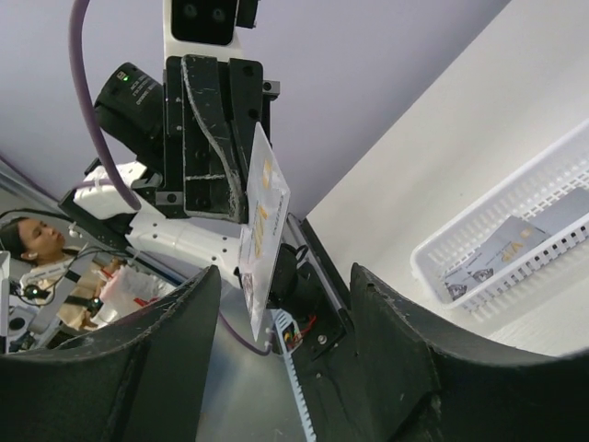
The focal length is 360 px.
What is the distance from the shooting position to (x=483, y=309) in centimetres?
39.3

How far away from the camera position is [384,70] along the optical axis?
0.774 metres

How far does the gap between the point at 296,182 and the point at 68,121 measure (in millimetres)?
473

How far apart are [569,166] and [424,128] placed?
29.3 centimetres

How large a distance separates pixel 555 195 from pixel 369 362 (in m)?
0.409

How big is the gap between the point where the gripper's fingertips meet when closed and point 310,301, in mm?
438

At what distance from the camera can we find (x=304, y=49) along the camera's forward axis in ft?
2.367

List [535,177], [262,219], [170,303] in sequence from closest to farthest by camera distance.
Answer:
[170,303]
[262,219]
[535,177]

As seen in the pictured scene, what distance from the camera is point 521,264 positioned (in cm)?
35.3

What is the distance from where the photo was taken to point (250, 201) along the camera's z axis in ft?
0.538

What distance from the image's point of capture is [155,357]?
2.90 inches

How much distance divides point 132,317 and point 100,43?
689mm

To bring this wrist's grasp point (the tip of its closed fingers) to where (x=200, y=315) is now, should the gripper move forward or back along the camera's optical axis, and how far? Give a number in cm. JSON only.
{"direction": "back", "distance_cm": 3.9}

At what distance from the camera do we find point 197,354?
0.107 meters

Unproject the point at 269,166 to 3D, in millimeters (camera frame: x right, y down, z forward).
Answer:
(-10, -22, 136)

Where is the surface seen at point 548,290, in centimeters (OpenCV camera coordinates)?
(25.4, 6.6, 35.5)

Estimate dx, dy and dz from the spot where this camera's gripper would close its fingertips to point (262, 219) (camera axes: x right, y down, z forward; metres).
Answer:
(-0.009, -0.022, -0.003)

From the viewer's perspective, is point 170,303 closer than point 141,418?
No

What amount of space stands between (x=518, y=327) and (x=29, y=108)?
2.656 ft

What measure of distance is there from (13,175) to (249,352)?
553 mm

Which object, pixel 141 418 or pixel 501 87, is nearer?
pixel 141 418

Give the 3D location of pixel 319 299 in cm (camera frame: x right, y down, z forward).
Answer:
(4.1, 12.2, 58.5)

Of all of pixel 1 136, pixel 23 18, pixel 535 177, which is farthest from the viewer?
pixel 1 136

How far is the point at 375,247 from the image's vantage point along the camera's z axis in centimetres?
58.3

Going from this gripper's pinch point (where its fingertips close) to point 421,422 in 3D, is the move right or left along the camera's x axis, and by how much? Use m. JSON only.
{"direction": "right", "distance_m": 0.028}

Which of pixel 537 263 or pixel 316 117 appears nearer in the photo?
pixel 537 263

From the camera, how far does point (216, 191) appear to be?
21.5 centimetres
